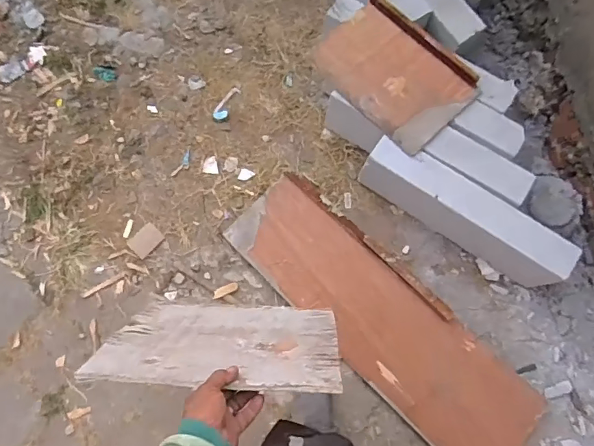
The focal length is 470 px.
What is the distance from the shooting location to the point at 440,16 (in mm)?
1360

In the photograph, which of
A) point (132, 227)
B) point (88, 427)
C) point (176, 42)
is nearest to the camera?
point (88, 427)

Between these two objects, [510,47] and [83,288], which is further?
[510,47]

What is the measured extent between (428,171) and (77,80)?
1.18 m

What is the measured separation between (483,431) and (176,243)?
986 millimetres

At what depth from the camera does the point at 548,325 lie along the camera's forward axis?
1.33 metres

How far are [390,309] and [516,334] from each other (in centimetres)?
35.3

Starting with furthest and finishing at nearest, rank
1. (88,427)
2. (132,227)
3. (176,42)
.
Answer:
(176,42) → (132,227) → (88,427)

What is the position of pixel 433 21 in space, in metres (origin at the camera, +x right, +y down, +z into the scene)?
(0.393, -0.583, 1.374)

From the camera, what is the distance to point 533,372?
4.266ft

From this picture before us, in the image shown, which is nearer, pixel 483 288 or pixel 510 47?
pixel 483 288

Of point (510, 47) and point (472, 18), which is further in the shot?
point (510, 47)

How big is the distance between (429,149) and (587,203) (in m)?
0.50

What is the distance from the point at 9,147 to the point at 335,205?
1.06m

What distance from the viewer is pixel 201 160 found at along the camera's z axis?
4.798 feet

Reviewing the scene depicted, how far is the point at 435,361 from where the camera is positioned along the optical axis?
1284mm

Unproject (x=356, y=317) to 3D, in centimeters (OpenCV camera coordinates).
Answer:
(16.5, 26.3, 131.2)

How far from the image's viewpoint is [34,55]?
5.070 feet

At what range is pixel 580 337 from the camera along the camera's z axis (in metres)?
1.33

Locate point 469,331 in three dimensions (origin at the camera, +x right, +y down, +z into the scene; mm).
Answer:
(472, 298, 1309)

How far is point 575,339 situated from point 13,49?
1982 millimetres

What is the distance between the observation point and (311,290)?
4.410 ft

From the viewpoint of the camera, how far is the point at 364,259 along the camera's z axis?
1.34m
